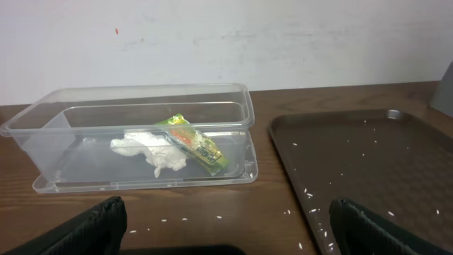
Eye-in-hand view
Could you estimate how far the black tray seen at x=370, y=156 is from the fingertips of the gripper?
36.1 cm.
Can you confirm the yellow-green snack wrapper lies to the right of the end effector?
Nope.
How far in front of the tool tip does the yellow-green snack wrapper sit along the approach axis, ignoring sideways offset?
18.6 cm.
